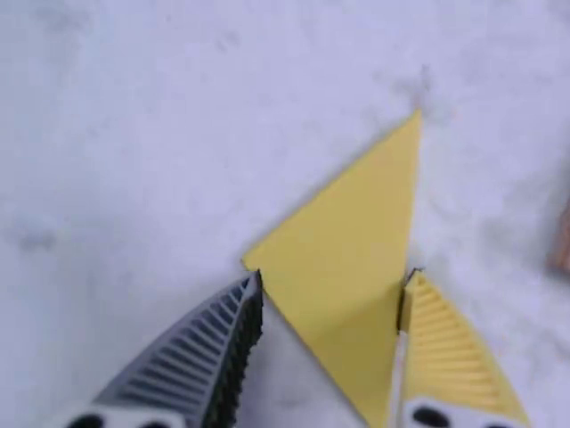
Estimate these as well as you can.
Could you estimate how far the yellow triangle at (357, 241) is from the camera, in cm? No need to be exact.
Its depth is about 12 cm.
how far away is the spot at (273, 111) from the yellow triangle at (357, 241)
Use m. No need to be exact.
That's roughly 0.05 m.
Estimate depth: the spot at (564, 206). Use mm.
I'd say 114 mm.
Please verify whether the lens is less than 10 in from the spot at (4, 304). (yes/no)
Yes.
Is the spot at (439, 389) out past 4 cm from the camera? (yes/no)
Yes.
